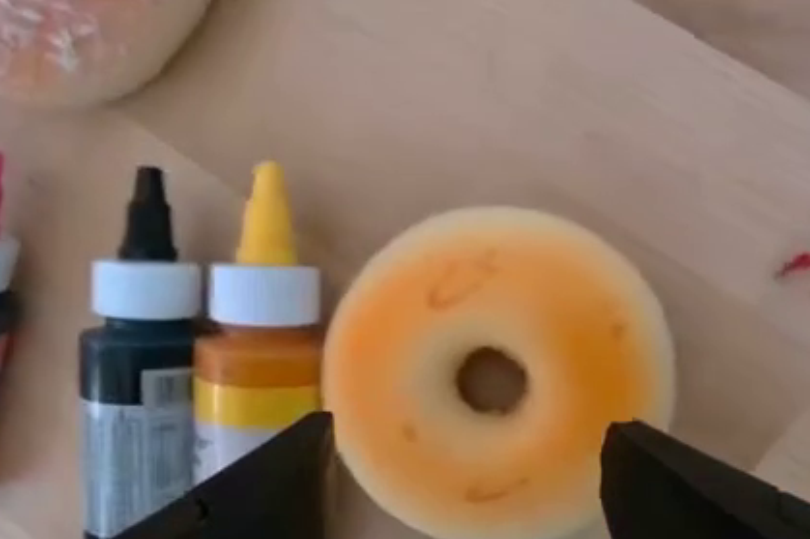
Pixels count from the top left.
Query: What lateral offset separates the donut at pixel (495, 284) from the gripper's fingertips, in centimeters?
Result: right: 0.8
Query: Looking at the wrist camera feed, what's the up/down separation between the donut at pixel (495, 284) and the gripper's pointing line, in centimeters?
Result: up: 1.6
Query: Robot self-check: advance 2cm in gripper direction; still short of the donut at pixel (495, 284)? (yes/no)
Result: yes
